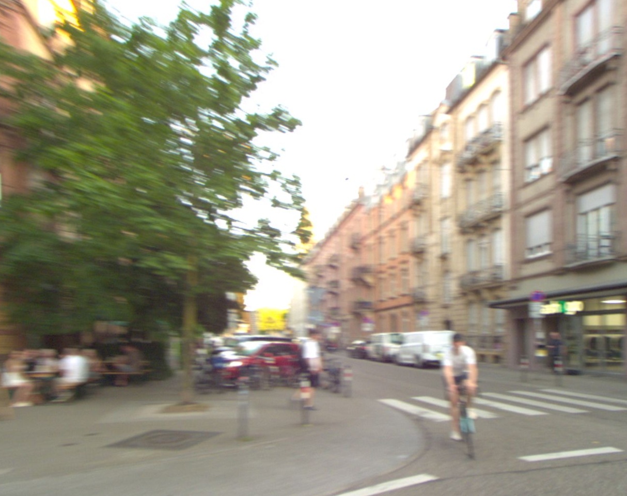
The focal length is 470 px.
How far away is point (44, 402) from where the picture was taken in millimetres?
11185

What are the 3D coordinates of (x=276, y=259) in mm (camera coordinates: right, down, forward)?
(-710, 274, 9618)

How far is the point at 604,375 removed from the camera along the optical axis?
16.1 metres

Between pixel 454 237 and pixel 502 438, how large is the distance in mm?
22668

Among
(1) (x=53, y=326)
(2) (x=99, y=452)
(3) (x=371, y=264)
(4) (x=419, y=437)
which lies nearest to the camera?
(2) (x=99, y=452)

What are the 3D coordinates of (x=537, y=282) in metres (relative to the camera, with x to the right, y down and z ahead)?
(10.07, 1.58, 20.75)

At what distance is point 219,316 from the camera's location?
60.4 feet

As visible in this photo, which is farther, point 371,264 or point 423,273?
point 371,264

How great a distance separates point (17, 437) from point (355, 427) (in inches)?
235

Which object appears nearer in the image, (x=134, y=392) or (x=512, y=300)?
(x=134, y=392)

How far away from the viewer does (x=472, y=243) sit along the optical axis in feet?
89.8

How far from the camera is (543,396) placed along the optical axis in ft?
41.1

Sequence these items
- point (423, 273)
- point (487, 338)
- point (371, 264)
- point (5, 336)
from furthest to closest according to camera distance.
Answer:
point (371, 264) > point (423, 273) > point (487, 338) > point (5, 336)

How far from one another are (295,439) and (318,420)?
6.05ft

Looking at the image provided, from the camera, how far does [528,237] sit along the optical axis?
22048 mm

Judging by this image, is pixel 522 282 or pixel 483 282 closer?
pixel 522 282

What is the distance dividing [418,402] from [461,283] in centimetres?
1664

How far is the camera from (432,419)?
371 inches

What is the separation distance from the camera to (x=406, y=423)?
30.3 ft

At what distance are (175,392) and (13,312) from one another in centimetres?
612

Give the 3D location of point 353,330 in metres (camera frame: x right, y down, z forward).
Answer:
(4.75, 9.61, 53.60)

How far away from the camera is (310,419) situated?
30.9 ft

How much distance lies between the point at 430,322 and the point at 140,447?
27.3m
